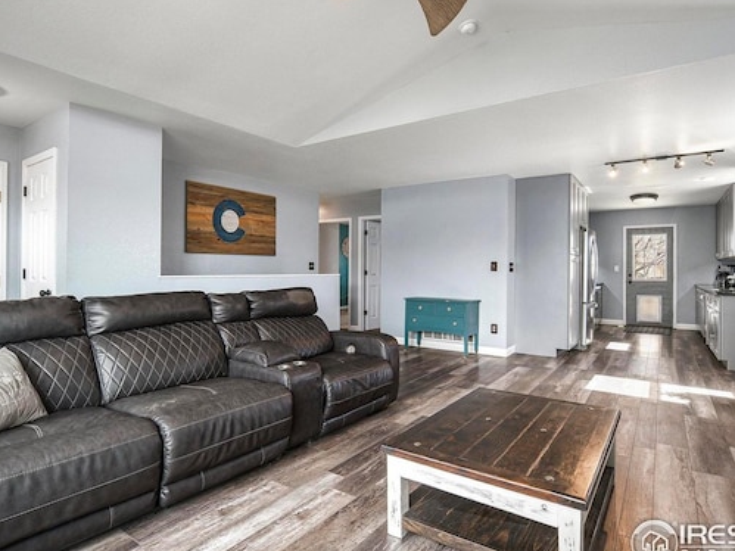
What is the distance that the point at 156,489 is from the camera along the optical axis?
1931 mm

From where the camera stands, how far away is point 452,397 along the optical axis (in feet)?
13.0

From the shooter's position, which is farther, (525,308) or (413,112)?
(525,308)

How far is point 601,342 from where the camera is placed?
7206mm

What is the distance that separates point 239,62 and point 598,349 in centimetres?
590

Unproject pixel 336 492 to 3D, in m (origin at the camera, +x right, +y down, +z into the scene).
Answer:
(-0.16, 1.07, 2.22)

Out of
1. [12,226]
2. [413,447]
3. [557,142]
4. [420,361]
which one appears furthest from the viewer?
[420,361]

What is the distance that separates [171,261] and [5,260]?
1.53 m

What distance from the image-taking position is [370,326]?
8.39 m

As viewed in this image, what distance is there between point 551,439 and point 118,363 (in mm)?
2207

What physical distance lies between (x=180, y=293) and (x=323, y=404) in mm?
1234

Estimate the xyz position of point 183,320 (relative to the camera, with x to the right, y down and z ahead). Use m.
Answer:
(-1.23, 0.30, 2.94)

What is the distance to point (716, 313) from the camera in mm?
5538

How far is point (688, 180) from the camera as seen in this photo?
20.3 feet

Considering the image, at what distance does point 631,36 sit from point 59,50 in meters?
3.43

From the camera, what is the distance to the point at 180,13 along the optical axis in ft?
8.24

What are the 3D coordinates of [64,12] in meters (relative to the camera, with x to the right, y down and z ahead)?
(-1.58, -1.37, 2.28)

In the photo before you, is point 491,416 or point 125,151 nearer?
point 491,416

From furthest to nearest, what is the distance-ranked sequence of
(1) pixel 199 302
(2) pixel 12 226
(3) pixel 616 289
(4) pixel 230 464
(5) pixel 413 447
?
(3) pixel 616 289, (2) pixel 12 226, (1) pixel 199 302, (4) pixel 230 464, (5) pixel 413 447

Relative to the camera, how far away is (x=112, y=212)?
3393 mm

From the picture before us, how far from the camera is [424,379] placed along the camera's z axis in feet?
15.0

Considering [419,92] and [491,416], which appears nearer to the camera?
[491,416]

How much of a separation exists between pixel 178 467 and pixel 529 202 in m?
5.41
